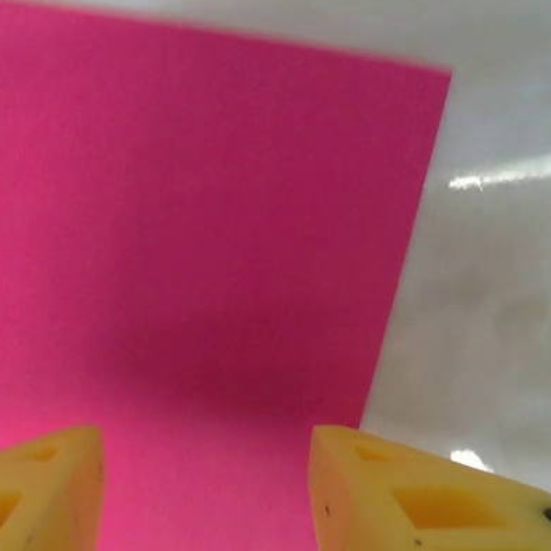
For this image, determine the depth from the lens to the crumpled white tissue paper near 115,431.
I don't see the crumpled white tissue paper anywhere in the frame.

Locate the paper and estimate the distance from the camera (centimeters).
176,253, 10.5 centimetres

